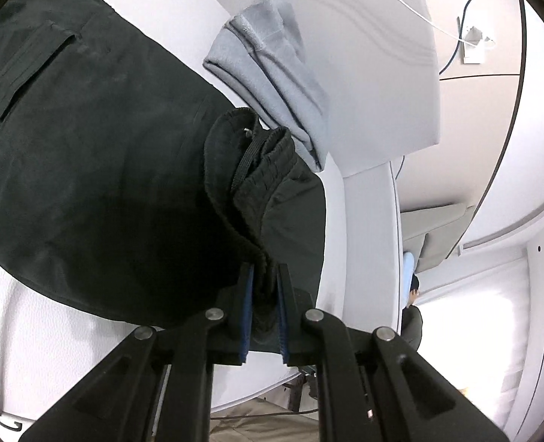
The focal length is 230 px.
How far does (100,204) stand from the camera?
13.6 centimetres

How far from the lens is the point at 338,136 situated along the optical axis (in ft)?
2.413

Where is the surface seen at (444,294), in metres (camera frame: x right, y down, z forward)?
(2.342, 1.015, 2.415)

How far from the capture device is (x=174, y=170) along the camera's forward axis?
19.4 cm

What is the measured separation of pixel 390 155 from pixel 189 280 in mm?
865

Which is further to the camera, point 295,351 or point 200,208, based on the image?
point 200,208

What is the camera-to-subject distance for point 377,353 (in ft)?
0.205

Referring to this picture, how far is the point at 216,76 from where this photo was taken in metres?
0.318

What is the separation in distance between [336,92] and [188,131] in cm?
53.5

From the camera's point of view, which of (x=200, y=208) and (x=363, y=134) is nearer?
(x=200, y=208)

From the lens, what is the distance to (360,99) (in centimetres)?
59.7

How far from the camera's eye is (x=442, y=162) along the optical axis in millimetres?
1008

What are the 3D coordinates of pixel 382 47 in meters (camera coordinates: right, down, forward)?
(0.295, -0.452, 0.434)

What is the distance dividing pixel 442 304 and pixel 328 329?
3.460 metres

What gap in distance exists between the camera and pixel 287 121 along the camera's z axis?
440 millimetres

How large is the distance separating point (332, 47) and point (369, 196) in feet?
1.820

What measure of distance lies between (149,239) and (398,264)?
75.5 cm

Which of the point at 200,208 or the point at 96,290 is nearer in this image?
the point at 96,290

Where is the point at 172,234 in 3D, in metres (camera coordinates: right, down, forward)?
(-0.083, 0.011, 0.183)

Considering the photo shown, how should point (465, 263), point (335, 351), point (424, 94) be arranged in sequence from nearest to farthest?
1. point (335, 351)
2. point (424, 94)
3. point (465, 263)

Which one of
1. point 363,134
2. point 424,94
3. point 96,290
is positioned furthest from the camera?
point 363,134

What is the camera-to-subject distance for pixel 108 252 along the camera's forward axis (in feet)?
0.443

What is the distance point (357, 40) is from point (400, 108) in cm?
27.8
